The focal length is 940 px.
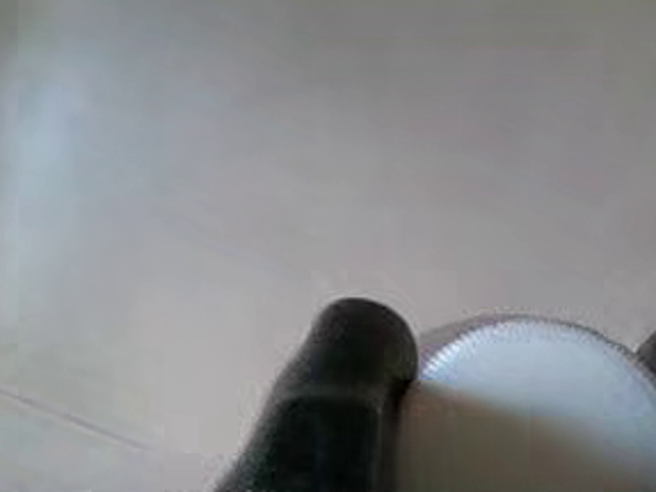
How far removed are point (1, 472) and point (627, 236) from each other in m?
0.504

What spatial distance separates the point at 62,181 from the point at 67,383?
5.83 inches

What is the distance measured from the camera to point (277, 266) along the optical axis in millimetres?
653

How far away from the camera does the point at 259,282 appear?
2.166 feet

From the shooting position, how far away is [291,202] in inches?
25.35

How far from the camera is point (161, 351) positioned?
694mm

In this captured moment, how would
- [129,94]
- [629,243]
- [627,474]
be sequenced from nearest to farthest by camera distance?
1. [627,474]
2. [629,243]
3. [129,94]

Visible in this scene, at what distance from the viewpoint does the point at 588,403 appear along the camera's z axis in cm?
7.8

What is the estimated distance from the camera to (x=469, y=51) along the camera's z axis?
0.592 metres

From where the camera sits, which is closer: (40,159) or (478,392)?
(478,392)

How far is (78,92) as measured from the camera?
2.289ft

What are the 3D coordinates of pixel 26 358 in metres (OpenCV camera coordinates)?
(-0.222, 0.085, 0.732)

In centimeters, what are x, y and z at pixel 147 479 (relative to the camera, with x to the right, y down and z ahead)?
(-13.2, 17.4, 71.0)

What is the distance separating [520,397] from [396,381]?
0.036 ft

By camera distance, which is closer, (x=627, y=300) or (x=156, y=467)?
(x=627, y=300)

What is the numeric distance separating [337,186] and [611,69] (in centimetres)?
19.2

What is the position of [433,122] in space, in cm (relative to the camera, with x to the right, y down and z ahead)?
(6.8, -7.9, 60.3)

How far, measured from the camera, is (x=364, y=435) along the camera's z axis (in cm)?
7.1

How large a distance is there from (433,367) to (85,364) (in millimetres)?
665

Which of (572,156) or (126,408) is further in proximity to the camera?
(126,408)

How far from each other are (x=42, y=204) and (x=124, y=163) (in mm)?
74

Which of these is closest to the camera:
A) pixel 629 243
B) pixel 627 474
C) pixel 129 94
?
pixel 627 474

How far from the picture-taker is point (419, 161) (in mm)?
609
